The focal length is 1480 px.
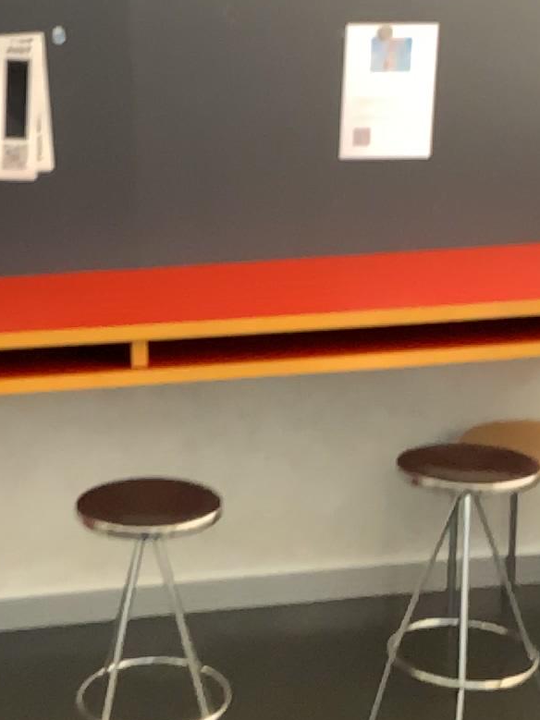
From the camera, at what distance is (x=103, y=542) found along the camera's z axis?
3642mm

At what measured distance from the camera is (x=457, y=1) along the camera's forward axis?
133 inches

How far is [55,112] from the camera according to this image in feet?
10.6

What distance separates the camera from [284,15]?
3312 mm

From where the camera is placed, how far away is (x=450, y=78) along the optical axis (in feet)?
11.3

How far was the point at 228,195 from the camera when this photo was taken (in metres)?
3.38

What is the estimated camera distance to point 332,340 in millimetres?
3036

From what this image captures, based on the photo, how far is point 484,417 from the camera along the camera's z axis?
12.5 feet

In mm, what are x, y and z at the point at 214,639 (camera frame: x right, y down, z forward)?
(-132, 661, 3527)

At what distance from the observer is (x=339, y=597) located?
376 cm

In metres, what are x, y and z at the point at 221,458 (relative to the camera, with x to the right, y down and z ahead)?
(-0.12, 0.24, 3.63)
